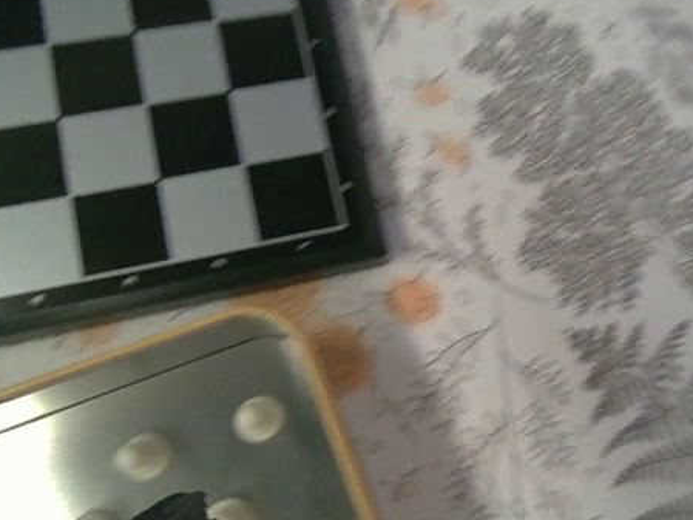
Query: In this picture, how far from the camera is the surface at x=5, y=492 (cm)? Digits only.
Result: 25.0
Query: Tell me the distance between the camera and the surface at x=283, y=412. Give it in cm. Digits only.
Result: 25.2
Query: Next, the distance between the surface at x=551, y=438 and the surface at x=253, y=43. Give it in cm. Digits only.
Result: 19.8
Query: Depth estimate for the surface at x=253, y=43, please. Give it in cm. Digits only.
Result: 28.1
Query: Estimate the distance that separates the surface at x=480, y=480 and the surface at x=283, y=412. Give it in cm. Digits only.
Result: 7.9
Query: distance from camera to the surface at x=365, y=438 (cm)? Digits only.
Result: 25.2
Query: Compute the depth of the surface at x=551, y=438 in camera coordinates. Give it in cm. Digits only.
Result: 24.9
